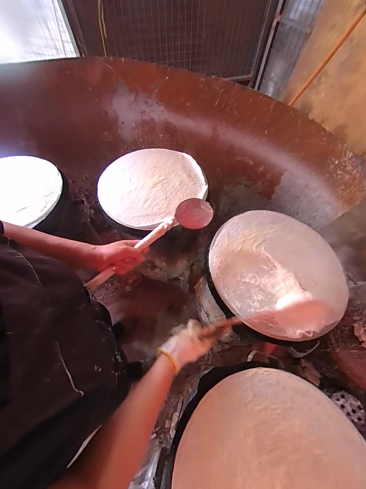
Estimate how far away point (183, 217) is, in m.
0.44
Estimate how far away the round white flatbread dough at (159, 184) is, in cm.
70.2
